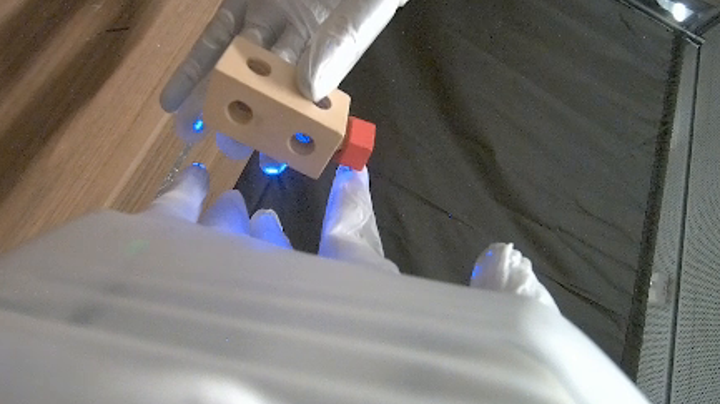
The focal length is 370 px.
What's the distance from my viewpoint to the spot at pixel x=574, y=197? 85.0 cm
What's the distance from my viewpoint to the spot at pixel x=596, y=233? 83.8 cm
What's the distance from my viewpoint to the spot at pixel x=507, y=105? 87.0 cm
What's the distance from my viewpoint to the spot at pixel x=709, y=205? 161.5 cm
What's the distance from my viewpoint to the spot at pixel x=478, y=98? 85.6 cm
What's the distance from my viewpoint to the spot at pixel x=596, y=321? 78.9 cm
